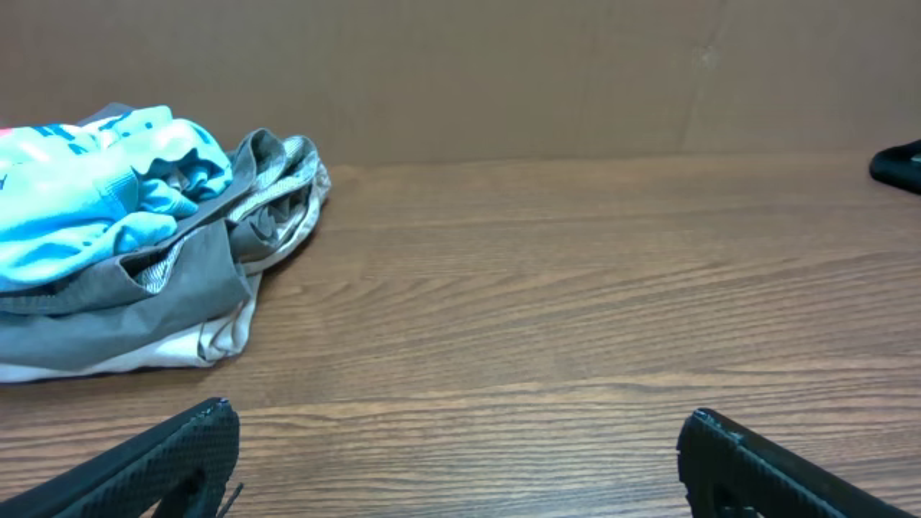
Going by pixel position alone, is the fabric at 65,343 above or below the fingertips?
above

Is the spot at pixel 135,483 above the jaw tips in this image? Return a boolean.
false

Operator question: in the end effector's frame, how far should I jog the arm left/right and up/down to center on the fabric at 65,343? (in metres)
0.223 to the left; 0.084 down

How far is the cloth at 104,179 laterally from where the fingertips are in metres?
0.218 to the left

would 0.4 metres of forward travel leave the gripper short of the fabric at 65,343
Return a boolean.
false

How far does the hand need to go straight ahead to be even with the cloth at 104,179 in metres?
0.205

